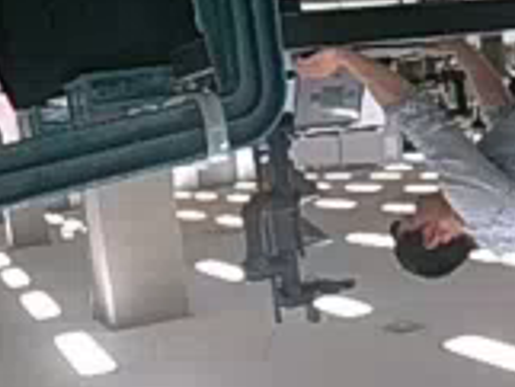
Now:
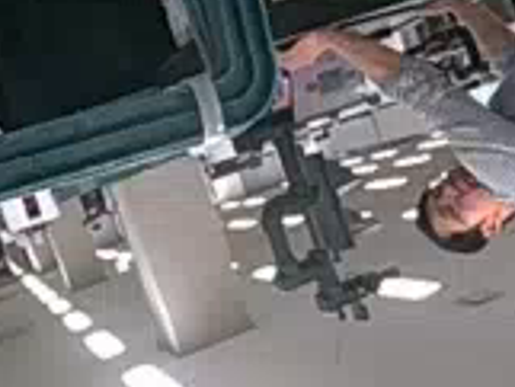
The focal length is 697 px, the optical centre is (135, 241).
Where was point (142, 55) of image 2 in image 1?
[157, 31]
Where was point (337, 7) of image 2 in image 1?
[357, 30]
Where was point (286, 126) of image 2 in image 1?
[284, 129]
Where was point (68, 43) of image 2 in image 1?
[92, 5]
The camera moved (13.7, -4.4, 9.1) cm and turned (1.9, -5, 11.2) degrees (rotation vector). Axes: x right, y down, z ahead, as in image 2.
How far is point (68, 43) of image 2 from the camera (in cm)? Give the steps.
Same point in image 1: (92, 5)
Lens distortion: small
Without the rotation = (92, 5) rotated by (-1.9, 5, -11.2) degrees = (111, 38)
Disparity in x = 111 - 68 = 43 px
Pixels from centre = 111 - 135 = -24 px
Depth = (focal length × move right - pixels from centre × move ahead) / disparity = (697 × 13.7 - (-24) × 9.1) / 43 = (9548.9 - (-218.4)) / 43 = 9767.3 / 43 = 227.1 cm
